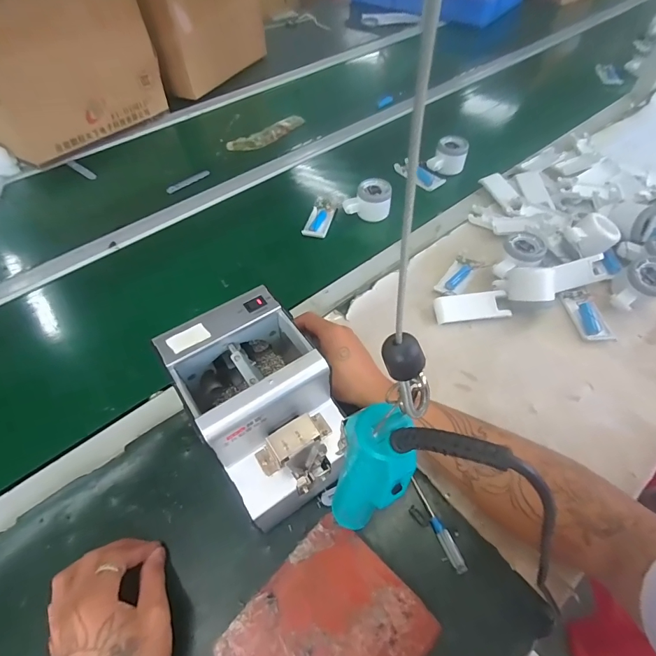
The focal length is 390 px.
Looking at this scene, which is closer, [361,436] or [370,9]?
[361,436]

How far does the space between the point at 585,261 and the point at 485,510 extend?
0.385 metres

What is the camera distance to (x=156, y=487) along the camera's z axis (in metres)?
0.424

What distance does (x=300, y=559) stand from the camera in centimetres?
34.9

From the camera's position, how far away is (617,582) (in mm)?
324

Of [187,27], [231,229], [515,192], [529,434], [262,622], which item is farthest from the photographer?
[187,27]

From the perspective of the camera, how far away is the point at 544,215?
663 millimetres

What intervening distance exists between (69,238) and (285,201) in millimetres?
605

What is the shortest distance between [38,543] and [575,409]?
2.007ft

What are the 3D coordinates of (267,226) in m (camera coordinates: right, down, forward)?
(-0.102, -0.172, 0.658)

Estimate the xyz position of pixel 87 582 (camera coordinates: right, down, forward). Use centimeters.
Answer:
(-20.2, 21.4, 32.5)

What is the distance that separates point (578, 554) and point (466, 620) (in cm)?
11.8

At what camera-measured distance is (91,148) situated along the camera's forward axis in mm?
844

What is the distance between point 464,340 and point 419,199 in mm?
336

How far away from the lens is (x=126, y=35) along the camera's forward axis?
0.817 meters

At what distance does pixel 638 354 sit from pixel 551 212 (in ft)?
0.928

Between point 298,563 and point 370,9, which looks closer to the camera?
point 298,563

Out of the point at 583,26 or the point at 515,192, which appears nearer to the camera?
the point at 515,192

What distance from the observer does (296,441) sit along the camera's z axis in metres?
0.350

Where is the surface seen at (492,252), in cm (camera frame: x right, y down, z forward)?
(26.2, -12.1, 61.8)

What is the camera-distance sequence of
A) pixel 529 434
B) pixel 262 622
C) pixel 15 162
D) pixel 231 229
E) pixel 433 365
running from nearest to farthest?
pixel 262 622, pixel 529 434, pixel 433 365, pixel 231 229, pixel 15 162

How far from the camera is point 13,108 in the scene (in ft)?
2.327

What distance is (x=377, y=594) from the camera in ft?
1.097
